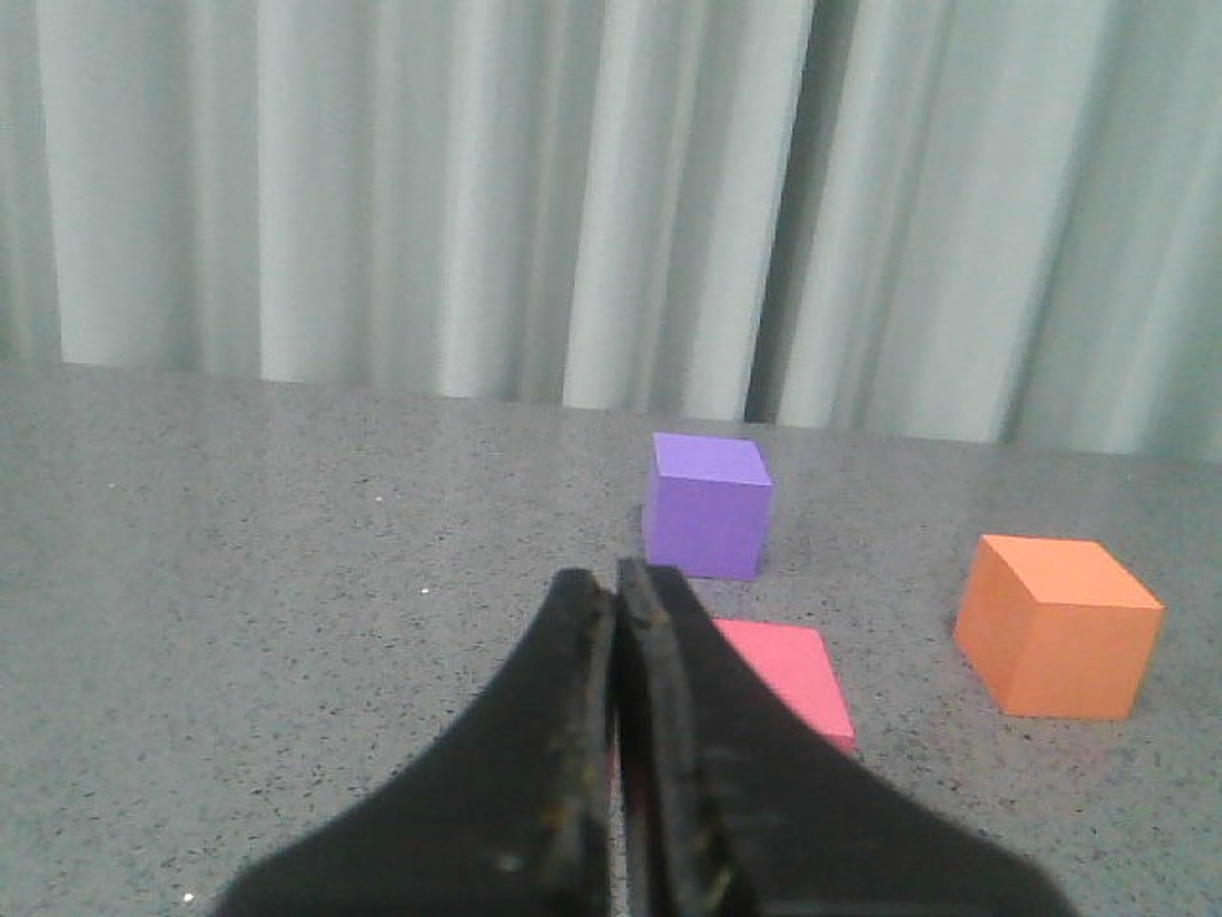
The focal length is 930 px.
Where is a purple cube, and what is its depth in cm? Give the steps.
Pixel: (711, 486)
Opposite edges: (697, 576), (716, 438)
Span in pixels = √((716 - 697)² + (576 - 438)²) = 139 px
True span ≈ 8.0 cm
Distance from the camera = focal length · true span / span in pixels = 930 · 8.0 / 139 = 53.5 cm
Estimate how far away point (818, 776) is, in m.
0.072
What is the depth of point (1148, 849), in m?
0.364
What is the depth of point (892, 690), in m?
0.441
